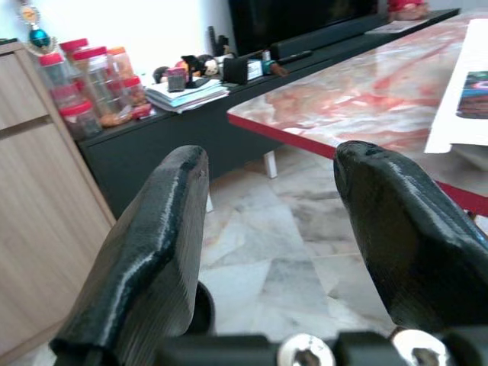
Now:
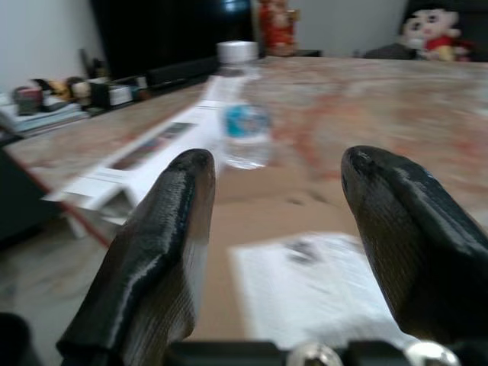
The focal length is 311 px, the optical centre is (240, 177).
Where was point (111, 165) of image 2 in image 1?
[465, 116]
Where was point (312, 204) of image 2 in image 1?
out of view
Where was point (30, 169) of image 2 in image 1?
[284, 131]
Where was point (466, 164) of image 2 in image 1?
out of view
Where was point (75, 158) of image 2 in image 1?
[329, 120]
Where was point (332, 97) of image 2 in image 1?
out of view
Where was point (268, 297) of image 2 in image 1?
out of view
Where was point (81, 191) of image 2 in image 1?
[478, 143]
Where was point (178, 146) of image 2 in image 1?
out of view
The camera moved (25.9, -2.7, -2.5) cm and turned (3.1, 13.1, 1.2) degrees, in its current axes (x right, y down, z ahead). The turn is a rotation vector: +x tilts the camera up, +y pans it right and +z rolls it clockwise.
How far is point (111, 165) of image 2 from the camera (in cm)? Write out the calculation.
Match in image 1: (465, 116)
Lens distortion: small
With the camera's turn undone = (465, 116) rotated by (-3.1, -13.1, -1.2) degrees = (368, 136)
Parallax in x = 368 - 111 = 257 px
Pixels from centre = 368 - 240 = 128 px
Depth = (focal length * move right - pixels from centre * move ahead) / parallax = (311 * 25.9 - 128 * (-2.5)) / 257 = (8054.9 - (-320)) / 257 = 8374.9 / 257 = 32.6 cm
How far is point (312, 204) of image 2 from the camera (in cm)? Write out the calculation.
Match in image 1: out of view, so can't triangulate
Depth: about 27.5 cm
